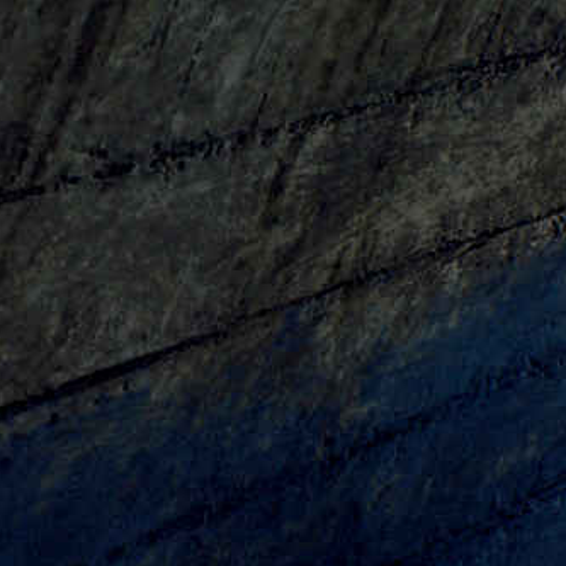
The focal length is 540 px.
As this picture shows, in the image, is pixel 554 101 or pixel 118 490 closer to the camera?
pixel 118 490

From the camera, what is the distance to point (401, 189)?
91 cm

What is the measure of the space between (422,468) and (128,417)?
54 centimetres

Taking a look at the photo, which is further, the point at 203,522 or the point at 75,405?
the point at 203,522

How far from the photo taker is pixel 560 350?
112cm

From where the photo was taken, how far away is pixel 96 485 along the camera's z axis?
0.79 meters

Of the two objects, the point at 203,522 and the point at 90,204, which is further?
the point at 203,522

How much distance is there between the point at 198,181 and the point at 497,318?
60 centimetres

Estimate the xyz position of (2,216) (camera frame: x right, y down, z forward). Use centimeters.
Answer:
(-37, -9, 66)

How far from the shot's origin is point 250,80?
2.52 feet

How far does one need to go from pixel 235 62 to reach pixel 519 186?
559 mm

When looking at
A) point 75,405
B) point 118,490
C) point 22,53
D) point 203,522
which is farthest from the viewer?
point 203,522

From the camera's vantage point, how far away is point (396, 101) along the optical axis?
0.88 m

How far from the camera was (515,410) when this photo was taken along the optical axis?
110cm

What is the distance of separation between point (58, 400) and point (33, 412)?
0.04 m

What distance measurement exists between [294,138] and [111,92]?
0.28 meters

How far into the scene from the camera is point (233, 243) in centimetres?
81

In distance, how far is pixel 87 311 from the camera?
734 mm

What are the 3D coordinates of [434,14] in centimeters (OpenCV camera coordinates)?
(24, -43, 87)

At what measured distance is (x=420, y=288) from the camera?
962 mm

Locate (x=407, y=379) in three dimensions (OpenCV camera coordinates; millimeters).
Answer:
(202, 158, 985)

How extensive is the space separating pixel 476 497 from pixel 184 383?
61cm

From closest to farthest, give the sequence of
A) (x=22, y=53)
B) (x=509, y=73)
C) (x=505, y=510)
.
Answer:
(x=22, y=53) < (x=509, y=73) < (x=505, y=510)
